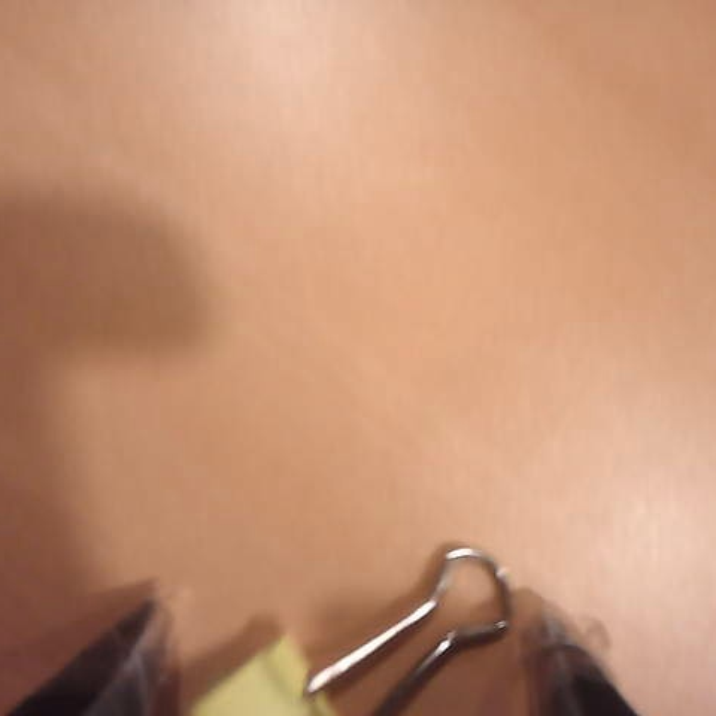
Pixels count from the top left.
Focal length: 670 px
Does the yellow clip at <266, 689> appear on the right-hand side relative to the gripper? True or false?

false

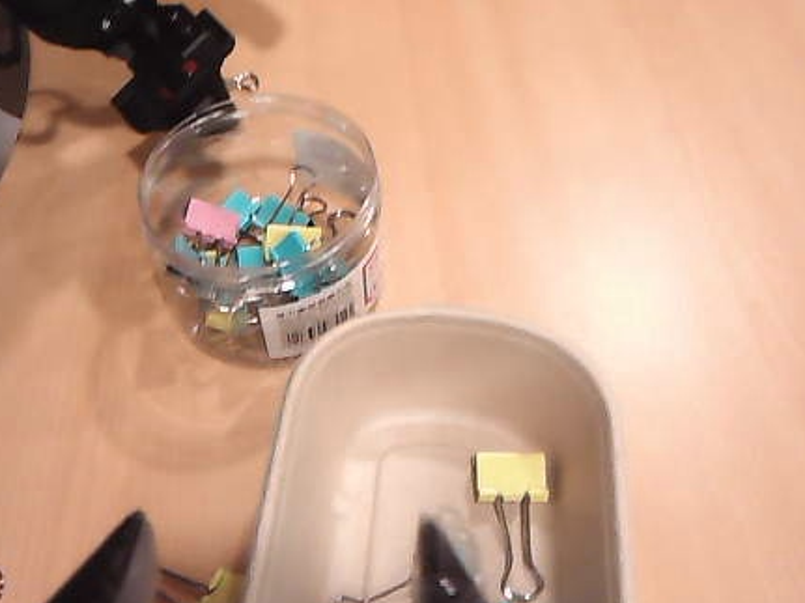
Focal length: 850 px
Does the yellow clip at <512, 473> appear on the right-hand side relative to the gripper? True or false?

true

